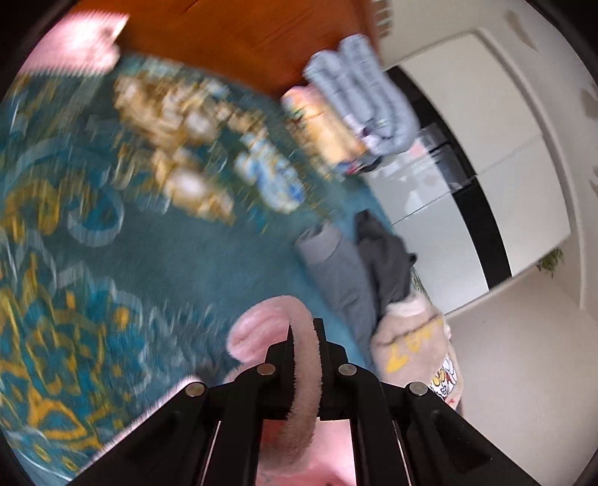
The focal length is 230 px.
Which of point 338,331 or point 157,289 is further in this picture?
point 338,331

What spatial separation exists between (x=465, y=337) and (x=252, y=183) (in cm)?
357.2

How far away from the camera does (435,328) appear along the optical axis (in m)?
0.448

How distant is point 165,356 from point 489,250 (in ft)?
7.322

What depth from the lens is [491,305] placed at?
260.0 cm

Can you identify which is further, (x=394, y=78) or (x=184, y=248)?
(x=394, y=78)

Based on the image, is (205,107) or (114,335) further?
(205,107)

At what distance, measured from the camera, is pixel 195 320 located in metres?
0.173

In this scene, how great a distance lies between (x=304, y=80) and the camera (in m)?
0.722

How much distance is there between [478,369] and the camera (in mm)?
1981

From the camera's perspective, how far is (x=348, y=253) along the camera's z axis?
408mm

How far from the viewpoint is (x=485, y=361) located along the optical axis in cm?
198.6

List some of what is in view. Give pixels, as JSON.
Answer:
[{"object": "orange wood floor", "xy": [224, 33]}, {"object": "fluffy pink garment", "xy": [261, 329]}]

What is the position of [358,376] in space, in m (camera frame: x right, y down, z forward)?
(0.020, 0.041, 0.072)

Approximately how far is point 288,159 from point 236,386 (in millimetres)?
557

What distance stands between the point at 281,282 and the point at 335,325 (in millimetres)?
119

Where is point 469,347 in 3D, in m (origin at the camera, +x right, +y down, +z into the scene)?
(2.325, 1.196, 2.381)

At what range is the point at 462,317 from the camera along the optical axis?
116.80 inches
